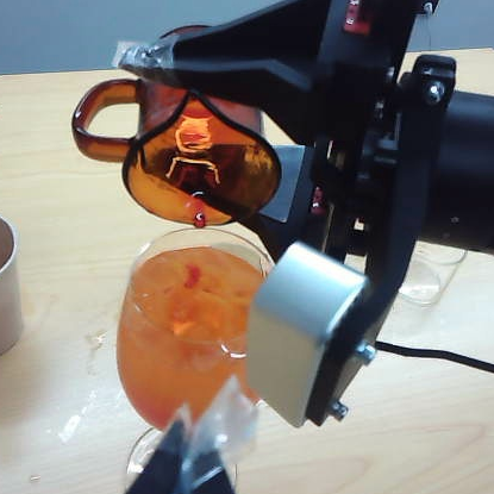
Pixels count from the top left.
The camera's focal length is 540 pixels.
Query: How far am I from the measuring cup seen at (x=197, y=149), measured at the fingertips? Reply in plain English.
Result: The measuring cup seen at (x=197, y=149) lies roughly 5.3 inches from the fingertips.
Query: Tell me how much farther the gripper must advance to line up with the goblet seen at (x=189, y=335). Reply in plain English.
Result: Looking down the gripper's axis, the fingertips are behind the goblet seen at (x=189, y=335) by 4.3 inches.
